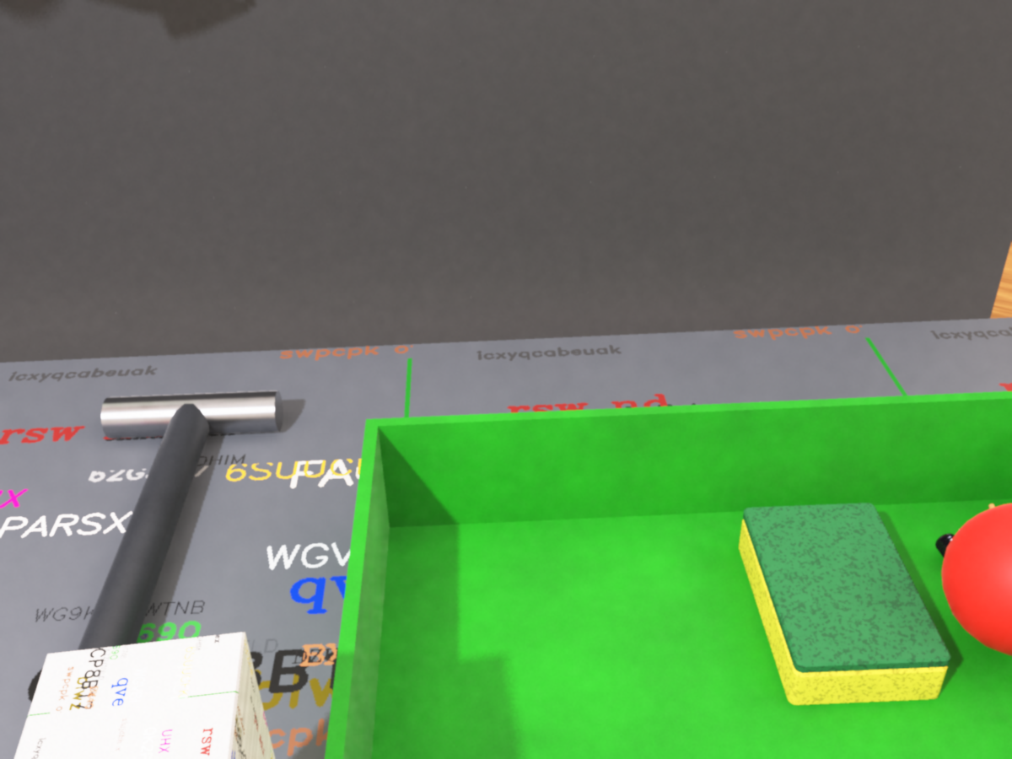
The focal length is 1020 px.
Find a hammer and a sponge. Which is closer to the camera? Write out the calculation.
Hammer: pixel (164, 492), depth ≈ 58.1 cm
Sponge: pixel (840, 605), depth ≈ 48.6 cm
Comparison: 48.6 < 58.1
Answer: sponge
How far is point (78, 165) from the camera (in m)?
0.748
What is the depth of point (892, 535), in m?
0.568
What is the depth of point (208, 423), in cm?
65.2
